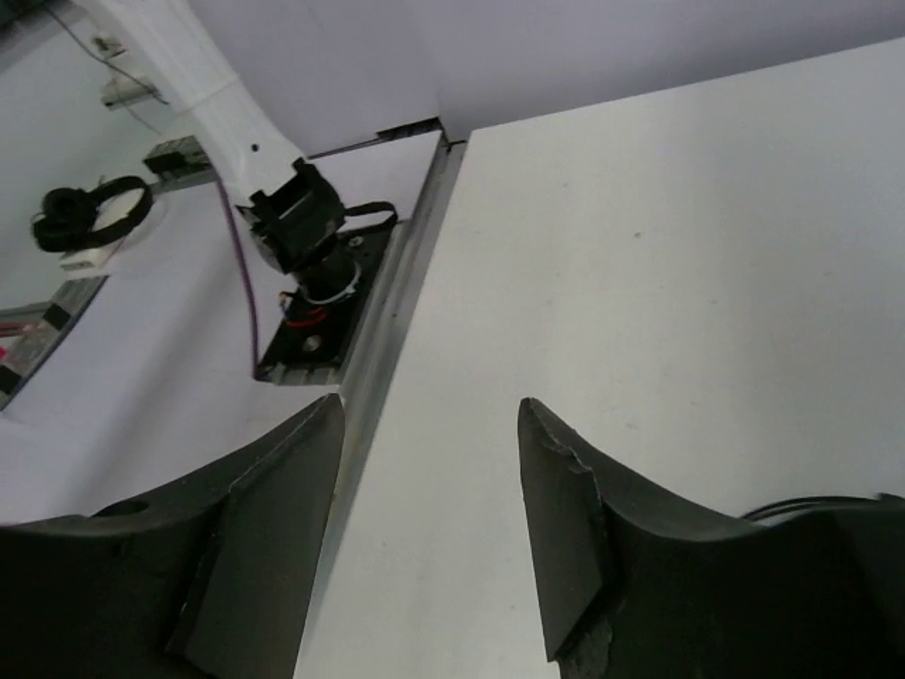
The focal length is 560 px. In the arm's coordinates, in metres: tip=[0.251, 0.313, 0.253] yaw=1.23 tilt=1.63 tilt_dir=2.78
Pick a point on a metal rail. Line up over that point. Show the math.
Metal rail: at (383, 333)
Going straight down, the gripper lands at: (564, 644)
Offset right in the image ≈ -0.138 m
Offset up in the image ≈ 0.288 m
Image right, in the arm's axes = (cos(yaw), sin(yaw)) = (cos(1.23), sin(1.23)) = (0.334, 0.942)
Image up, in the arm's axes = (-sin(yaw), cos(yaw)) = (-0.942, 0.334)
Move = offset right × image right + offset up × image up = -0.138 × (0.334, 0.942) + 0.288 × (-0.942, 0.334) = (-0.317, -0.034) m
Goal = tip + move = (0.251, 0.313) + (-0.317, -0.034) = (-0.066, 0.279) m
Length of the move = √((-0.317)² + (-0.034)²) = 0.319 m
Lined up before moving (within 0.02 m)? 0.319 ≥ 0.02, so no
